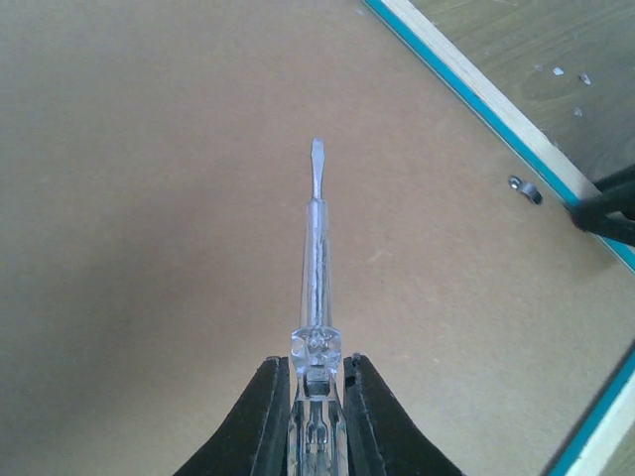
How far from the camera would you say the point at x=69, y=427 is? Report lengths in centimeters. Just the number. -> 17.3
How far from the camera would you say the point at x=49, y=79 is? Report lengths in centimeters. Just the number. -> 20.0
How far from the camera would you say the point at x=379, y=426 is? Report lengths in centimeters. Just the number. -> 6.4
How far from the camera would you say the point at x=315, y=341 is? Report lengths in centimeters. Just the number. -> 9.1
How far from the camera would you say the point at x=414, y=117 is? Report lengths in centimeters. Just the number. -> 23.1
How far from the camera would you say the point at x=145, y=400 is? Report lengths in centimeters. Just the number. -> 18.1
